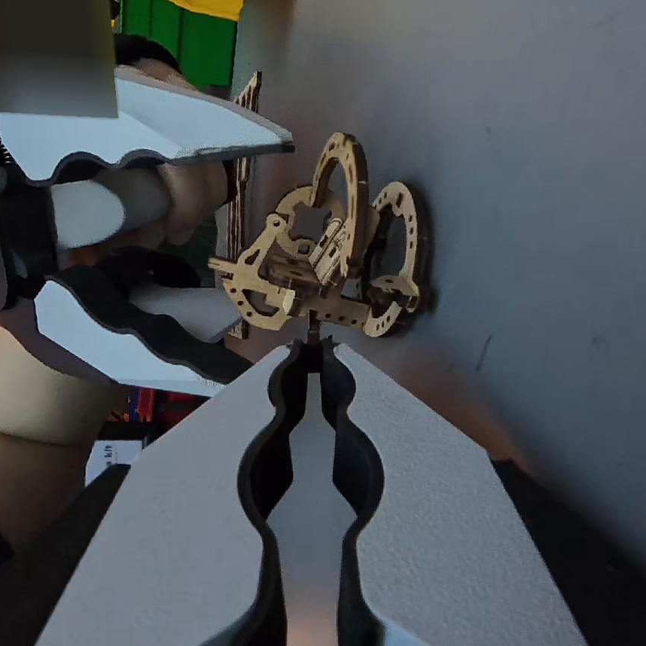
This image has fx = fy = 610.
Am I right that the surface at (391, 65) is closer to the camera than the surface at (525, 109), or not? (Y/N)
N
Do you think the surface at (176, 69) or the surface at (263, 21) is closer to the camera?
surface at (176, 69)
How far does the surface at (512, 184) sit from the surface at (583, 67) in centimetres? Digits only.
2.3
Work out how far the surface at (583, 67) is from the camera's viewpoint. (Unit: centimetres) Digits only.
10.5
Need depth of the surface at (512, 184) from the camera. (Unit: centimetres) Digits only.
12.2
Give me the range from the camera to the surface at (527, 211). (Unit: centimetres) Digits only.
11.6
